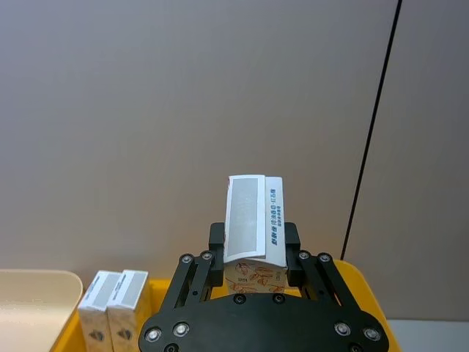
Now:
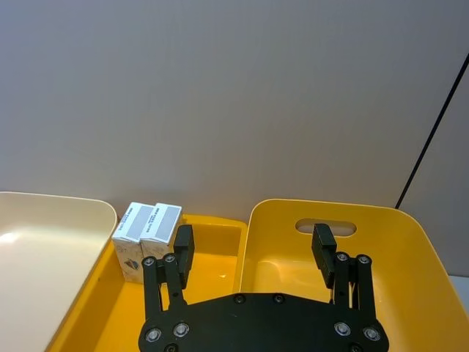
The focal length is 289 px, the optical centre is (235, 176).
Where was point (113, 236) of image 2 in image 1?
[79, 306]
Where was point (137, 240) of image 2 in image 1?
[103, 309]
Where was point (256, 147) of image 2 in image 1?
[215, 212]
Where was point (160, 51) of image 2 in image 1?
[130, 137]
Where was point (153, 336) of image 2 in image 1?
on the gripper
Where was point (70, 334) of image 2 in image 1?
out of view
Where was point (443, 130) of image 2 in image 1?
[364, 191]
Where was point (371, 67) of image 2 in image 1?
[300, 146]
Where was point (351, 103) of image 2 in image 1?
[289, 174]
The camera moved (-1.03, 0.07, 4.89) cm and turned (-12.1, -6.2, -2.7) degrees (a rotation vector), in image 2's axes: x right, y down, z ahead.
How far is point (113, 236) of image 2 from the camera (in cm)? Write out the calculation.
Same point in image 1: (79, 306)
Lens distortion: small
With the camera's turn undone = (79, 306) rotated by (12.1, 6.2, 2.7) degrees = (122, 228)
Disparity in x = 122 - 113 = 9 px, too small to triangulate
Estimated depth ≈ 34.1 cm
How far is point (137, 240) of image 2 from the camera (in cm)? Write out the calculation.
Same point in image 1: (103, 309)
Lens distortion: small
With the camera's turn undone = (103, 309) rotated by (12.1, 6.2, 2.7) degrees = (142, 232)
Disparity in y = 232 - 240 = -8 px, too small to triangulate
Estimated depth ≈ 33.8 cm
